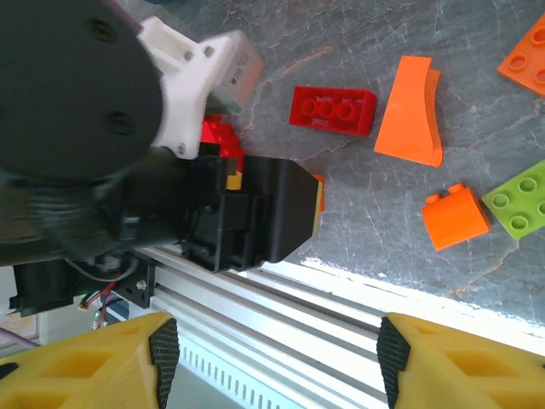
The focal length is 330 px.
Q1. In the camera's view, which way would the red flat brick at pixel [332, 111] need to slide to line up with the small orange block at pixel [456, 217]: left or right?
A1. right

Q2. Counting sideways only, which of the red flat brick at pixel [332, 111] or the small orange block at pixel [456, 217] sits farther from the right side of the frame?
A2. the red flat brick

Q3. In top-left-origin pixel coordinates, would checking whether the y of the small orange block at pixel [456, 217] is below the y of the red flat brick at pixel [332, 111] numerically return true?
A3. no

